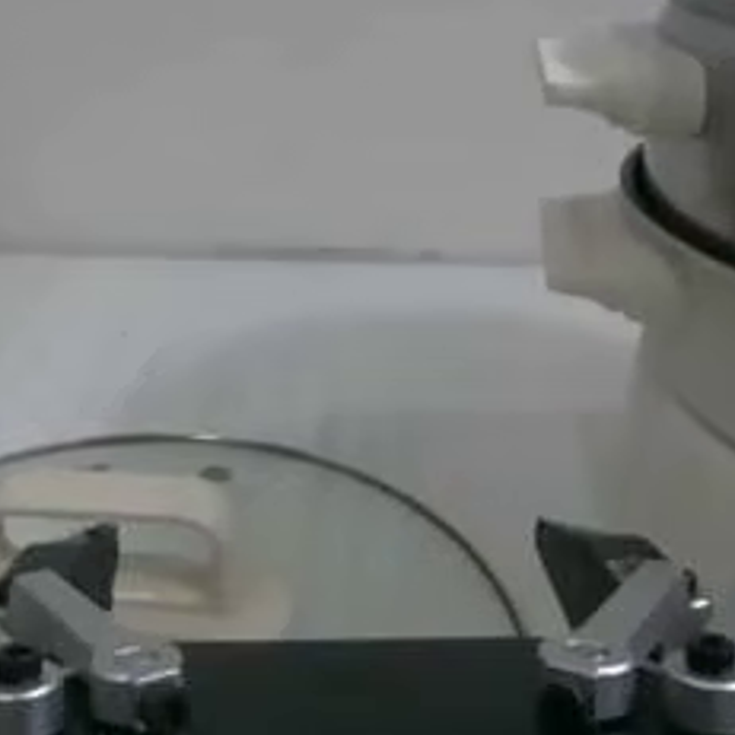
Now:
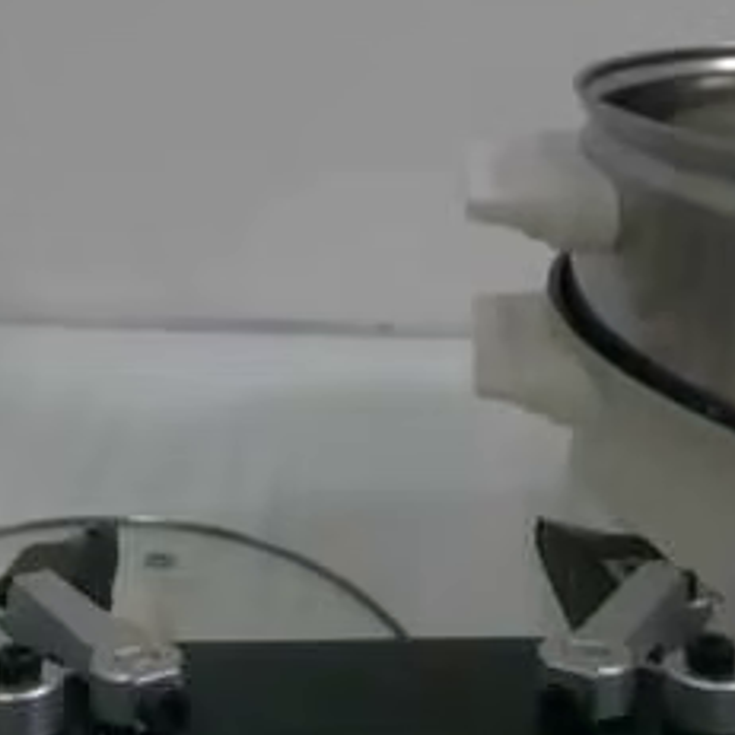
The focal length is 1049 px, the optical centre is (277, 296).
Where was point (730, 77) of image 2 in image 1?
out of view
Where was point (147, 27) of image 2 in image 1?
out of view
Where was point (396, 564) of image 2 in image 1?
[452, 478]
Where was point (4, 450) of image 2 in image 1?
[51, 371]
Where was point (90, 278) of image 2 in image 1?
[131, 205]
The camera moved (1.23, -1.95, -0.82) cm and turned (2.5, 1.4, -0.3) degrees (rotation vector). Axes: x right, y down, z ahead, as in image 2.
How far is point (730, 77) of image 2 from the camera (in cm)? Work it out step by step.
Same point in image 1: out of view, so can't triangulate
Depth ≈ 43.1 cm
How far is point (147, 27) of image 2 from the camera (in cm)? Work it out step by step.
Same point in image 1: out of view, so can't triangulate
Depth ≈ 66.8 cm
